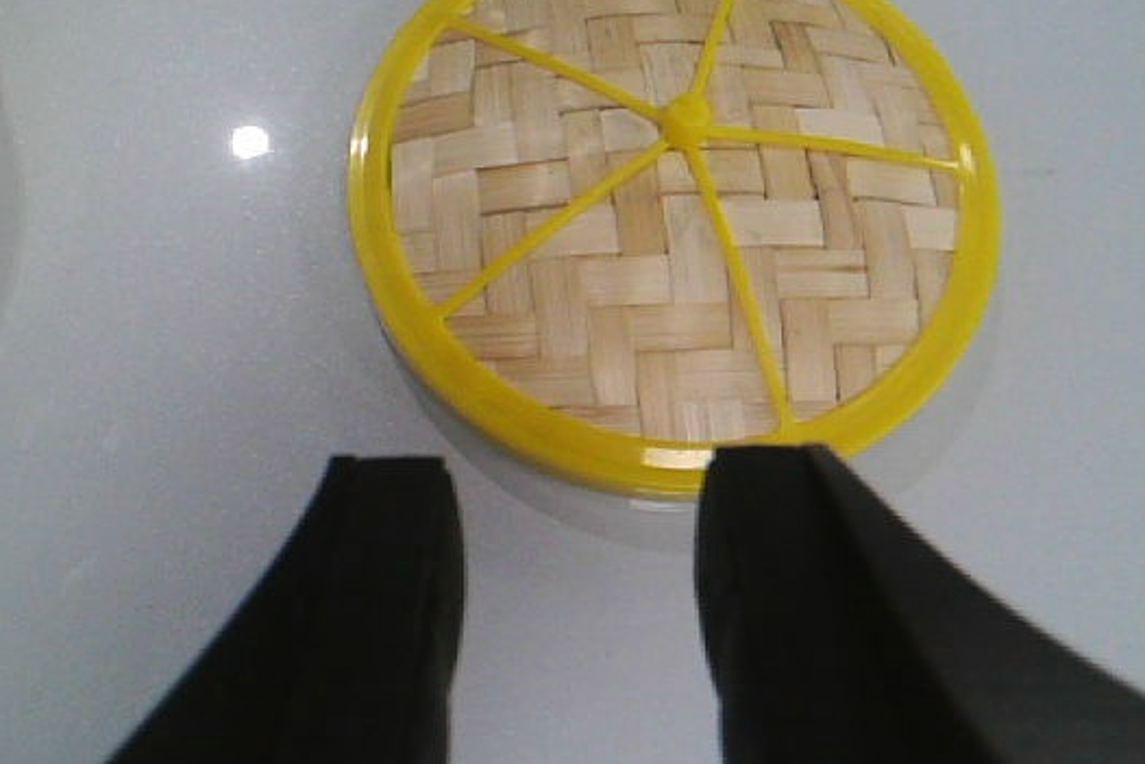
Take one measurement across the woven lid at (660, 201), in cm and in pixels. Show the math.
Real span ≈ 21.8 cm
Edges: (368, 277), (973, 122)
Span in the image = √((973 − 368)² + (277 − 122)²) = 625 px
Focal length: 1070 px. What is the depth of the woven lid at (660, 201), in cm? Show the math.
Distance from the camera = focal length × real span / span in the image = 1070 × 21.8 / 625 = 37.3 cm
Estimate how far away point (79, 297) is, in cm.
35.5
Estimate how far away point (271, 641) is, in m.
0.082
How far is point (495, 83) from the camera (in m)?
0.369
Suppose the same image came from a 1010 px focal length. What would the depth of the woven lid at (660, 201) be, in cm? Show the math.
Distance from the camera = focal length × real span / span in the image = 1010 × 21.8 / 625 = 35.2 cm
